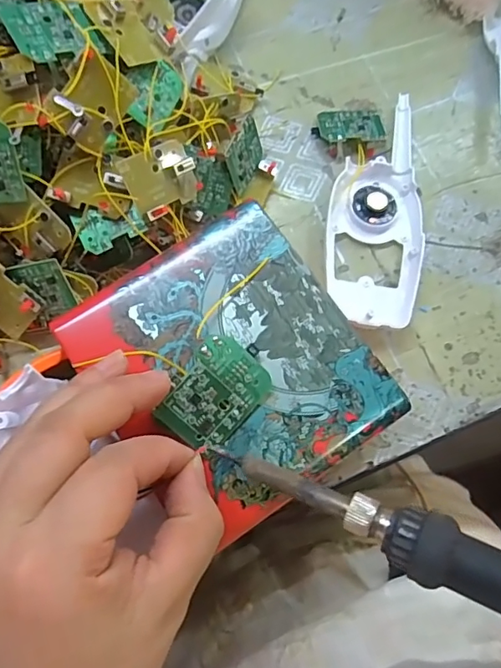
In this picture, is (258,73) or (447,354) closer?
(447,354)

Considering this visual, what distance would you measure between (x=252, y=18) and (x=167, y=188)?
17.6 centimetres

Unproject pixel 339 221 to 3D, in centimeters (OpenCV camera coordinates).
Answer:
(5.6, -7.1, 32.5)

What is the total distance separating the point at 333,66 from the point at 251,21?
2.70 inches

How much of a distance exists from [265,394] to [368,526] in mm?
65

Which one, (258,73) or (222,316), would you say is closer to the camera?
(222,316)

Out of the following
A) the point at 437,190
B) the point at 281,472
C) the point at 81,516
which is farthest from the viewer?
the point at 437,190

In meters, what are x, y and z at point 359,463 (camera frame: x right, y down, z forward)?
(0.062, 0.074, 0.291)

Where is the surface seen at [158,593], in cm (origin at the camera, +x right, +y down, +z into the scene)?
(-2.8, 8.0, 15.6)

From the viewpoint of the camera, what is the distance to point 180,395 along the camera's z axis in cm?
19.7

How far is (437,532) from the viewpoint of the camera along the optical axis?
15.6cm

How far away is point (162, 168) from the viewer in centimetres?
28.1

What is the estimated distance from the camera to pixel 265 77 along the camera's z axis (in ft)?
1.179

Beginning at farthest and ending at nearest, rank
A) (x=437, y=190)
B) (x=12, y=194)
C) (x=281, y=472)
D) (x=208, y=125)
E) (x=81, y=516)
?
(x=437, y=190) → (x=208, y=125) → (x=12, y=194) → (x=281, y=472) → (x=81, y=516)

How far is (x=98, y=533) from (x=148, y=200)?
18.8cm

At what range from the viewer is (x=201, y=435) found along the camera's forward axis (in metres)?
0.200

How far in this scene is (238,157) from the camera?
30.7 centimetres

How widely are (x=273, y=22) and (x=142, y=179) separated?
0.611 feet

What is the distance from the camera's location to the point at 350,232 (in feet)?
1.069

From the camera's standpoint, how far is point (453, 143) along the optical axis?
35.4 cm

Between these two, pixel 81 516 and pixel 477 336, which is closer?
pixel 81 516

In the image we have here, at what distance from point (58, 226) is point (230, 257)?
0.360 ft

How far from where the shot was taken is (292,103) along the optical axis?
35.4 centimetres
